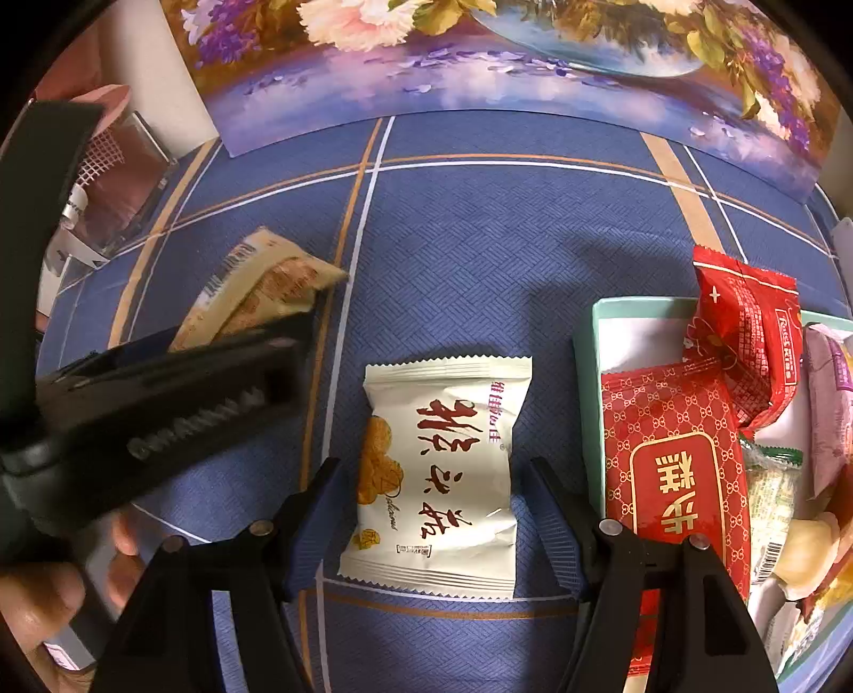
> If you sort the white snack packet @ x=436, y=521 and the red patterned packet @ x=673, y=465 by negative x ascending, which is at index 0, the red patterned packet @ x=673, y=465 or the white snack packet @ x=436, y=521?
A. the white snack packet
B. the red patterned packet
B
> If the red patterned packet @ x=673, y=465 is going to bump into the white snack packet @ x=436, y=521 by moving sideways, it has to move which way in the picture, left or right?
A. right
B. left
B
